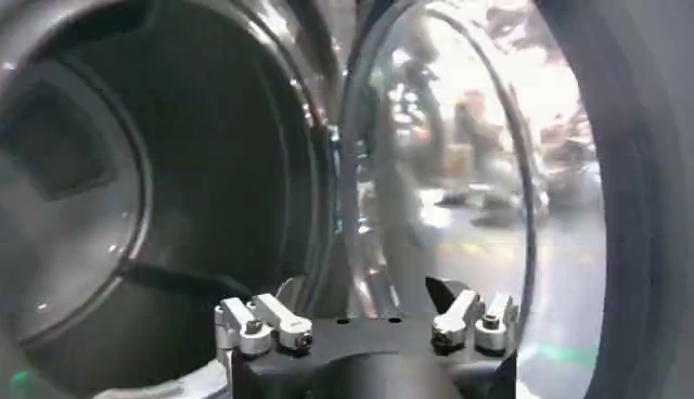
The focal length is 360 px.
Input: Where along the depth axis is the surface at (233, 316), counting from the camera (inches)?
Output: 4.9in
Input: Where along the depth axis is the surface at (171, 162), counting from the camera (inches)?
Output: 8.6in
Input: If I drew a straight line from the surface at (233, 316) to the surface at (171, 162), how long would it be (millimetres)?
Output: 133mm
